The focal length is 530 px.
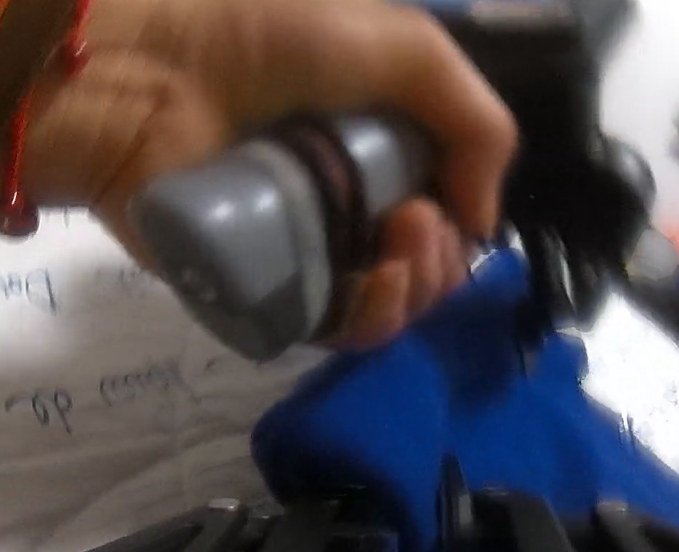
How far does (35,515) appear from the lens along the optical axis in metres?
0.12

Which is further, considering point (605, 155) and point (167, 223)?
point (605, 155)

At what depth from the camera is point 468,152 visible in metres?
0.15

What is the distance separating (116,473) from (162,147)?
0.320 ft

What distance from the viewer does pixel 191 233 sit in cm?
9.7

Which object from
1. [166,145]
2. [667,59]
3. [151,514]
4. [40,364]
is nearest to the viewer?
[166,145]

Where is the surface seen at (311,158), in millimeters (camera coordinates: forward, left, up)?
(117, 6, 26)

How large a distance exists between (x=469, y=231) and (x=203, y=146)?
0.08 meters

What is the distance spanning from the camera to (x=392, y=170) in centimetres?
13.4

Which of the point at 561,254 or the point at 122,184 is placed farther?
the point at 561,254

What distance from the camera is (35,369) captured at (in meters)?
0.17

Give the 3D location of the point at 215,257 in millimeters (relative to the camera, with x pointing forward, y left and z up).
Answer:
(99, 23, 4)

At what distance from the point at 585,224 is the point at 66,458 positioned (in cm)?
21.0

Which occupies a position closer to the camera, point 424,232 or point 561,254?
point 424,232

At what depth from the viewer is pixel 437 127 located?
0.14 m

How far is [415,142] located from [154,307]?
146 millimetres

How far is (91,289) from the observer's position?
0.733ft

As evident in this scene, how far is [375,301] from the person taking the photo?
13.7 cm

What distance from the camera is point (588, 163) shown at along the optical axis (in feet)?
0.63

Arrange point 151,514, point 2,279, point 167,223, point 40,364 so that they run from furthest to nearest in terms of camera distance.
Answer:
1. point 2,279
2. point 40,364
3. point 151,514
4. point 167,223

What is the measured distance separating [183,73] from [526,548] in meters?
0.12

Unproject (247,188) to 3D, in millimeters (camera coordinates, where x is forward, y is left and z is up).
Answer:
(105, 18, 17)

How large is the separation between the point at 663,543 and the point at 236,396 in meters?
0.17
